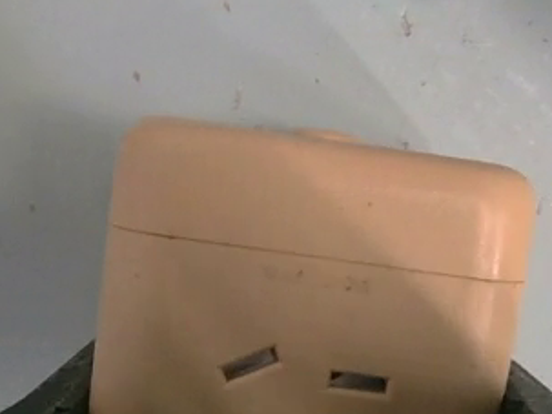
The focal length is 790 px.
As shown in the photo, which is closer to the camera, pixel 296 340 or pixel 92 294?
pixel 296 340

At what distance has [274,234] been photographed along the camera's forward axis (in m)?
0.10

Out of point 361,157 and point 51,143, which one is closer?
point 361,157

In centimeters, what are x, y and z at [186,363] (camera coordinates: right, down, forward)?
(-1.2, 2.1, 10.2)

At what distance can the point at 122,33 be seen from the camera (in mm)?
155

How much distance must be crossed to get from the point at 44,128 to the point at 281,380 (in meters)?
0.08

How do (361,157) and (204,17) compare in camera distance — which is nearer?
(361,157)

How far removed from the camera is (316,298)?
10.0cm

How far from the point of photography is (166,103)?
6.12 inches

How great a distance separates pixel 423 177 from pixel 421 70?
60 millimetres

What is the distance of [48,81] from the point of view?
156 millimetres

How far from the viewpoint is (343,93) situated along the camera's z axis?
155 millimetres

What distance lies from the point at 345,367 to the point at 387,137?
0.218 ft

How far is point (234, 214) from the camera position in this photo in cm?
10.0

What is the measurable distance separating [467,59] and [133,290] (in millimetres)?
86

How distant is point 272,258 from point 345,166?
0.01 metres

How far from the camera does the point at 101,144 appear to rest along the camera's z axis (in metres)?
0.16

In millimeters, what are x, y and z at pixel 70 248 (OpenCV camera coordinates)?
(-41, 9, 157)

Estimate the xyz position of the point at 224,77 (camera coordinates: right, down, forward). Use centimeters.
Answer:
(-1.0, -2.5, 15.5)

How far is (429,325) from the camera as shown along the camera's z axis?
10.0 cm
